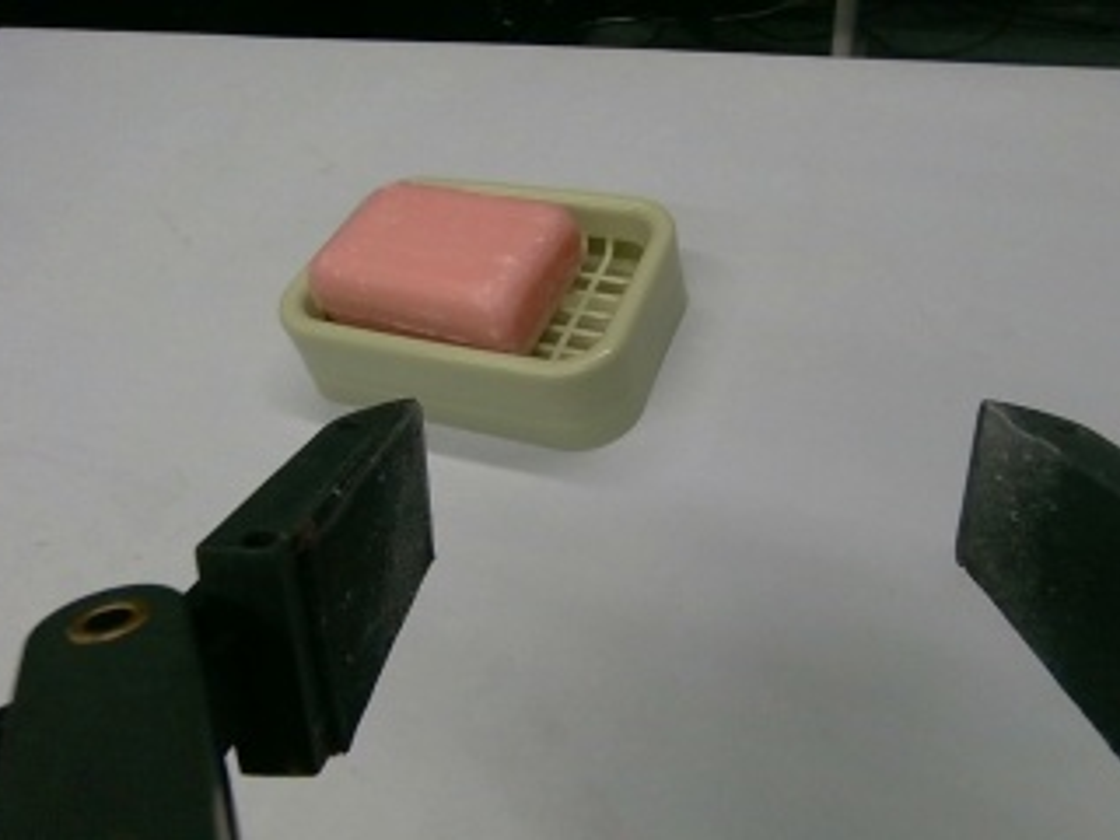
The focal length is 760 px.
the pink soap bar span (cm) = 8.1
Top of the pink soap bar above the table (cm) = 4.7
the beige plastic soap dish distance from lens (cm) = 21.7
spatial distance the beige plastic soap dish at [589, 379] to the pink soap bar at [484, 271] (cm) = 4.7
